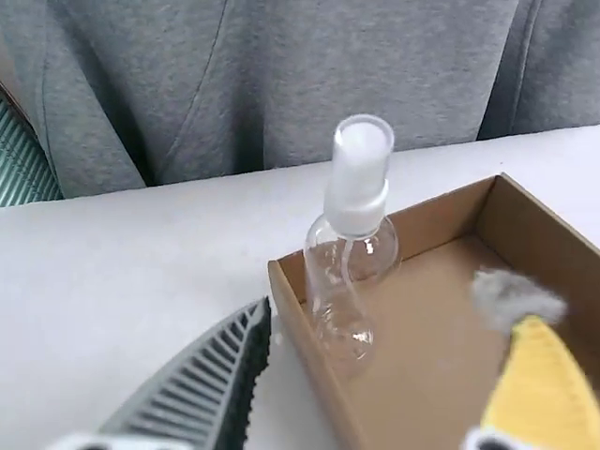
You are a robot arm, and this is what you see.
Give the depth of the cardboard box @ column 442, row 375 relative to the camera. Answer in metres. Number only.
0.227
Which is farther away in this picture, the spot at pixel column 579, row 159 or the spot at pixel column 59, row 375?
spot at pixel column 579, row 159
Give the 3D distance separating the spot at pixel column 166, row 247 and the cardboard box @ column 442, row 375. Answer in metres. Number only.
0.191
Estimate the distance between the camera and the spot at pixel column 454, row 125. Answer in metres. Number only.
0.350
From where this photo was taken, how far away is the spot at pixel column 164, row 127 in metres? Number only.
0.358
